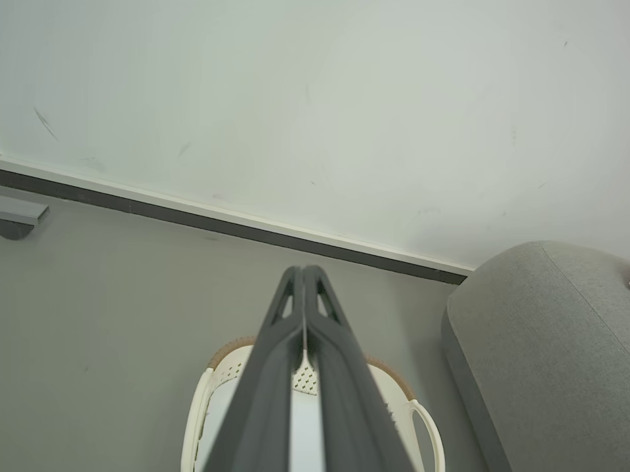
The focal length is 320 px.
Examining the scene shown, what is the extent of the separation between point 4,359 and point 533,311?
2.653 ft

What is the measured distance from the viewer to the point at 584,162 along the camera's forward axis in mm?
732

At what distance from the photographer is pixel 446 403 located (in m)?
0.641

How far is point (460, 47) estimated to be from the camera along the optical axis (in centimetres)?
57.4

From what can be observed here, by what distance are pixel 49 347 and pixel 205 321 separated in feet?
0.808

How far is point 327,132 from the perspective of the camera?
651 mm

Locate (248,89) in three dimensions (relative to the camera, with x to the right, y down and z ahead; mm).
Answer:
(-121, -267, 587)

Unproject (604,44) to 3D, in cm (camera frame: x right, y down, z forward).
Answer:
(51.9, -34.3, 58.3)

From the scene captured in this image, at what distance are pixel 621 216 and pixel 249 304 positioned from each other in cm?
96.6

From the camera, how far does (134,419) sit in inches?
17.03

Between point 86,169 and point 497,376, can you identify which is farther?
point 86,169

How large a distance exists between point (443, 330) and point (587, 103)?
0.536m

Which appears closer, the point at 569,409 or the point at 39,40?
the point at 569,409

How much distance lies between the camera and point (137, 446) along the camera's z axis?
41.1cm

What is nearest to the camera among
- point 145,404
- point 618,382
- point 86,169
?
point 618,382

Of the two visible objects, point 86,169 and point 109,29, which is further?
point 86,169

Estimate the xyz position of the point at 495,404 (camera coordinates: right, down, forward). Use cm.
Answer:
(29.5, 27.6, 51.9)

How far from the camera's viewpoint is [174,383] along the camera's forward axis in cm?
49.0

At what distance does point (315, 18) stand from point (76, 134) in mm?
502

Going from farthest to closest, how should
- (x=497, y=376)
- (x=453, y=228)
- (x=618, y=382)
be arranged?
(x=453, y=228)
(x=497, y=376)
(x=618, y=382)

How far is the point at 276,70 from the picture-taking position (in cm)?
57.2

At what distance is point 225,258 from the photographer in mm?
730

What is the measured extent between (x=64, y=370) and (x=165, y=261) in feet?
0.884
